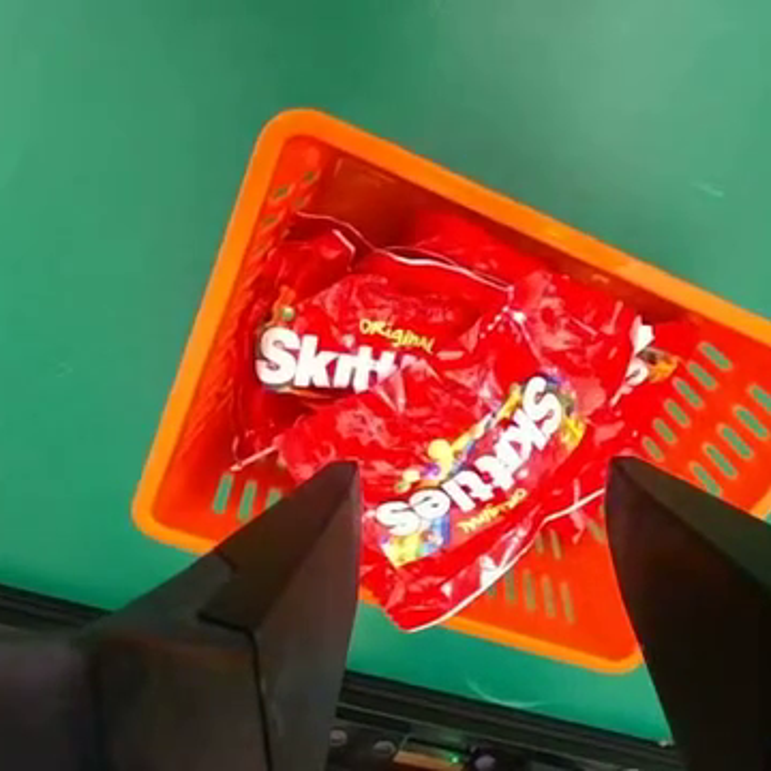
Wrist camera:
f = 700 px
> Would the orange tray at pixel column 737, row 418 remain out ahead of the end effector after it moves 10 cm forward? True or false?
false
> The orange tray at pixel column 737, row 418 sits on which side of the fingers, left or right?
right
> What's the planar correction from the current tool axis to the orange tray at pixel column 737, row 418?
right by 7.9 cm and down by 2.0 cm
